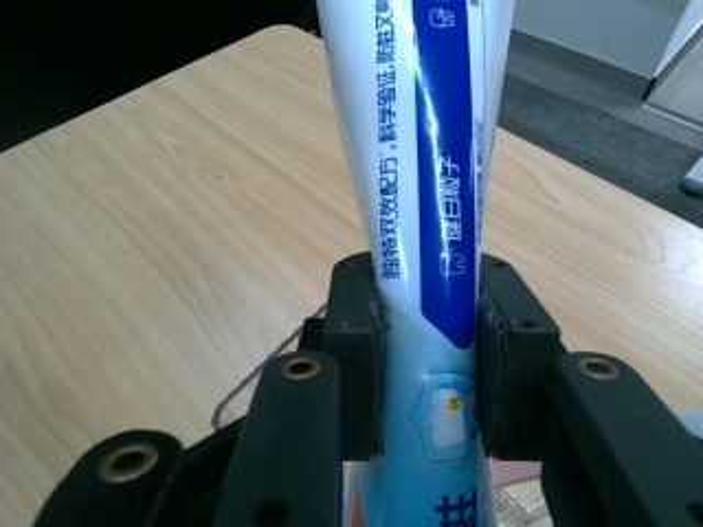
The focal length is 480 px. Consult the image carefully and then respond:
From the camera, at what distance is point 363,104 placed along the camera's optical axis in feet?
0.27

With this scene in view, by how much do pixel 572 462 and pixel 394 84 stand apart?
6.4 cm

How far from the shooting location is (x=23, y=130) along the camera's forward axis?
60.8cm

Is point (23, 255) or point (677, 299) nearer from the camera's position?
point (677, 299)

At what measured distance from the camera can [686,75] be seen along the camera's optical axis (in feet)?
4.70

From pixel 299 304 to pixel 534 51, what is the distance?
155.5cm

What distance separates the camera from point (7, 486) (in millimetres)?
253

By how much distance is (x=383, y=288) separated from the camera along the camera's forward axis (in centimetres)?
8.5

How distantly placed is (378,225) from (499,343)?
0.03 metres

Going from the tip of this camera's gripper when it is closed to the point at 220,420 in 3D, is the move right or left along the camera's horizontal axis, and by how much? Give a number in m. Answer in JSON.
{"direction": "left", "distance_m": 0.086}

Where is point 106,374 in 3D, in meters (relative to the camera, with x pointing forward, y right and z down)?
(0.287, -0.143, 0.065)

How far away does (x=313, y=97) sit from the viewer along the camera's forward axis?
1.453ft

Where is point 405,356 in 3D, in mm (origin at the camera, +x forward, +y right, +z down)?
(82, 9, 16)

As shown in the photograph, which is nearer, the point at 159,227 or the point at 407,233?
the point at 407,233

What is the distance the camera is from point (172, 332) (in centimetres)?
30.2

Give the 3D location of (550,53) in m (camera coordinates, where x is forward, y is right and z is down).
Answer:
(1.494, 0.640, -0.675)

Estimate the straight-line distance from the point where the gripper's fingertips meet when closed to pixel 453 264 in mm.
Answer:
31

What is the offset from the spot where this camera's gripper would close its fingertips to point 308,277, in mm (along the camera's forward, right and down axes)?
(209, -43, 3)

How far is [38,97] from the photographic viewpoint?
1.975 feet

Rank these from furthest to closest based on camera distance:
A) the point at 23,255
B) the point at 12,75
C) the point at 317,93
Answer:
the point at 12,75 → the point at 317,93 → the point at 23,255

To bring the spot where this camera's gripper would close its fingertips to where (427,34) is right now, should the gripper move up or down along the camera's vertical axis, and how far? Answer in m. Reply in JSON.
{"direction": "up", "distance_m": 0.044}

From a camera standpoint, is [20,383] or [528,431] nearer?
[528,431]

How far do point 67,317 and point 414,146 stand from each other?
1.010ft

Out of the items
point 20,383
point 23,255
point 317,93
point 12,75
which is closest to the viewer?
point 20,383

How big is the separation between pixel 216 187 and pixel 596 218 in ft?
0.94

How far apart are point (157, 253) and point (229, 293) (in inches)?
2.64

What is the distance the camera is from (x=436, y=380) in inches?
3.18
